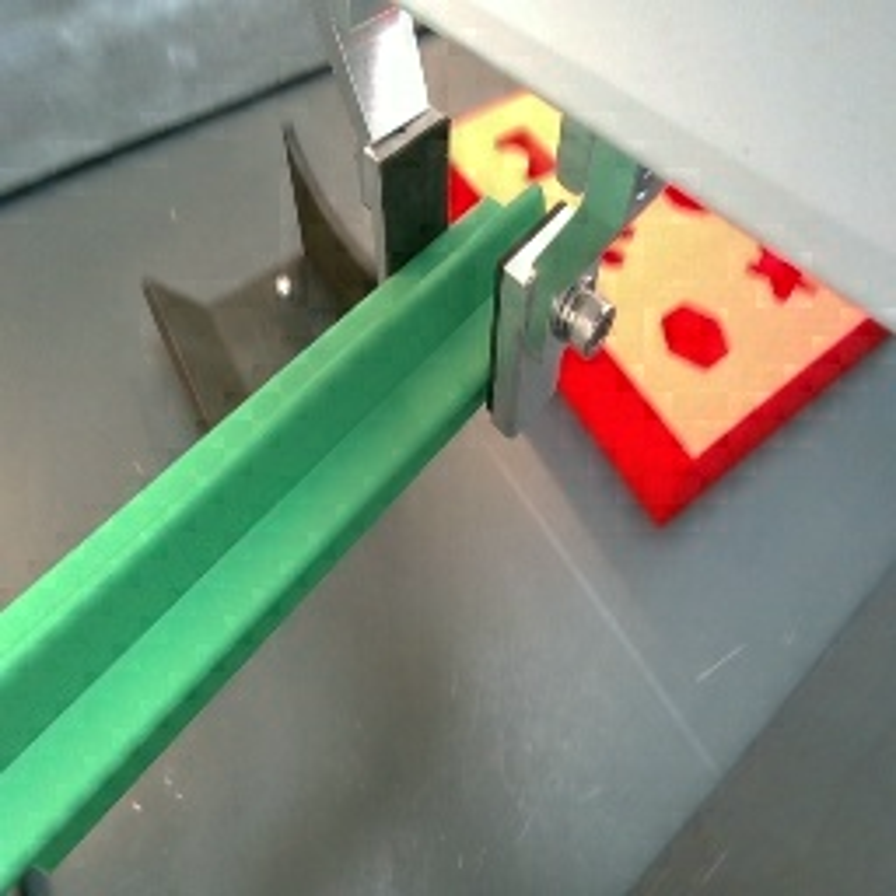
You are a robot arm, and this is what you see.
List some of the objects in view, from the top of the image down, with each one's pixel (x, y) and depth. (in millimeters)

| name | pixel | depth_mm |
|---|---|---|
| red shape sorting board | [719, 341] | 283 |
| dark metal bracket | [225, 348] | 330 |

